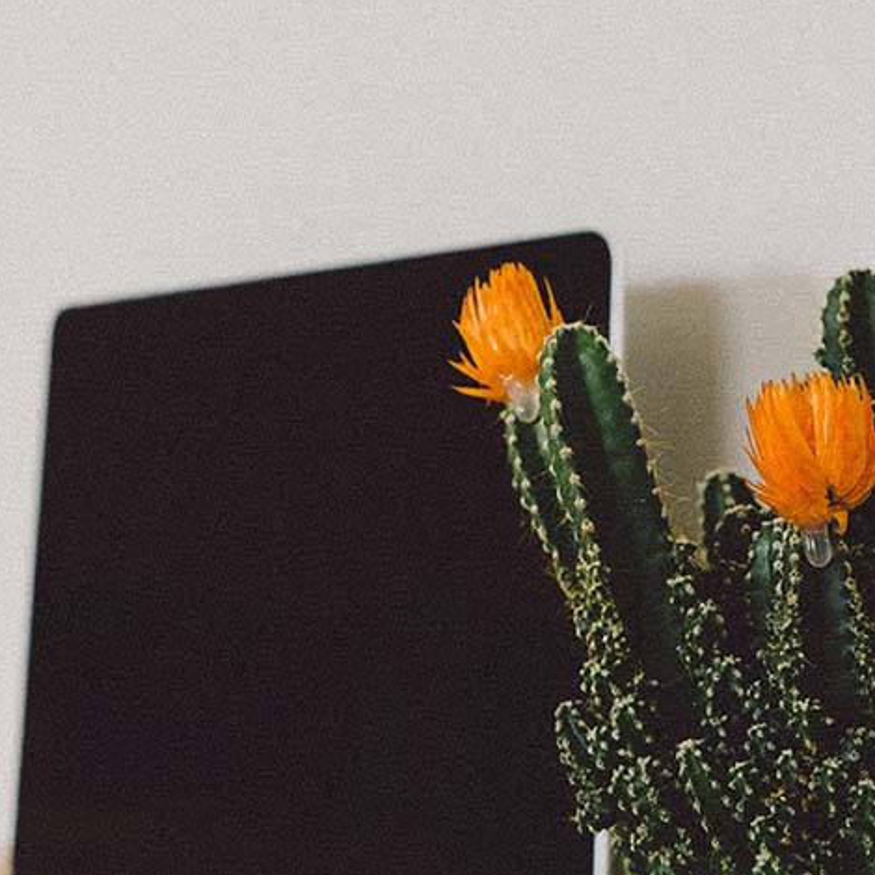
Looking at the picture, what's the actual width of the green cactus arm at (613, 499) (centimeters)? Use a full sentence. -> The physical width of the green cactus arm at (613, 499) comes out to 1.7cm.
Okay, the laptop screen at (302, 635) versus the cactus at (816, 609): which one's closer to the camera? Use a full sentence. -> Of the laptop screen at (302, 635) and the cactus at (816, 609), nearest the camera position is the cactus.
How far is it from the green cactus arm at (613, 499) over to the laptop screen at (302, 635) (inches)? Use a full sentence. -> From the green cactus arm at (613, 499) to the laptop screen at (302, 635) it is 11.8in.
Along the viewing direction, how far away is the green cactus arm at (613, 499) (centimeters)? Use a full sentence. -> The z-distance from the camera to the green cactus arm at (613, 499) is 53.4cm.
